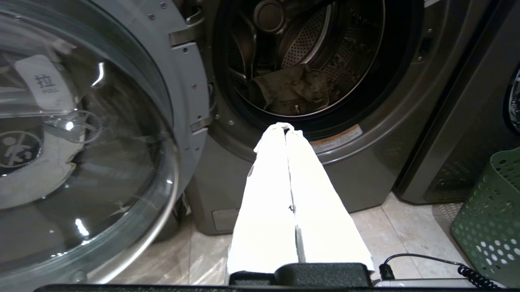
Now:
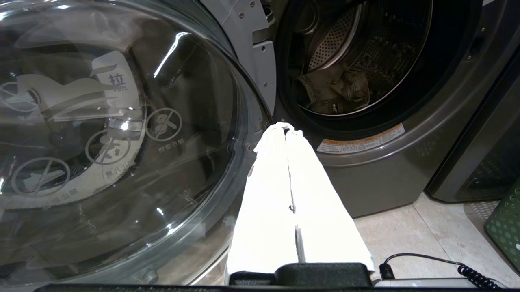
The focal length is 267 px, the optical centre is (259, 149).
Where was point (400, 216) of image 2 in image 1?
[367, 217]
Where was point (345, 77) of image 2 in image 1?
[306, 78]
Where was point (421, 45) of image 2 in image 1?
[378, 45]
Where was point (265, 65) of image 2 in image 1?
[190, 66]
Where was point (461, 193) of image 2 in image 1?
[429, 194]
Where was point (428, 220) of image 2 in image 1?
[395, 222]
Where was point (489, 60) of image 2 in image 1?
[439, 61]
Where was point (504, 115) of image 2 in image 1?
[461, 116]
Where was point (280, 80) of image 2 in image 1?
[221, 81]
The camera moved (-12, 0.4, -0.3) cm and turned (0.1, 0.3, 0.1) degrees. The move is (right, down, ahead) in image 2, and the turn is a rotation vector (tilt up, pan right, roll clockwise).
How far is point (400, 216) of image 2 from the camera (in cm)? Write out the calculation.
In image 1: (367, 217)
Lens distortion: small
Without the rotation = (367, 217) rotated by (-0.1, -0.3, -0.1) degrees = (366, 217)
Disparity in x = 366 − 400 = -34 px
Pixels from centre = 366 − 259 = 107 px
Depth = (focal length × move right − pixels from centre × move ahead) / disparity = (267 × (-12) − 107 × (-0.3)) / (-34) = (-3204 − (-32.1)) / (-34) = -3171.9 / (-34) = 93.3 cm
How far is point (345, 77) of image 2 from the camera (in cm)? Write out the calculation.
In image 1: (306, 78)
Lens distortion: small
Without the rotation = (306, 78) rotated by (-0.1, -0.3, -0.1) degrees = (304, 78)
Disparity in x = 304 − 345 = -41 px
Pixels from centre = 304 − 259 = 45 px
Depth = (focal length × move right − pixels from centre × move ahead) / disparity = (267 × (-12) − 45 × (-0.3)) / (-41) = (-3204 − (-13.5)) / (-41) = -3190.5 / (-41) = 77.8 cm
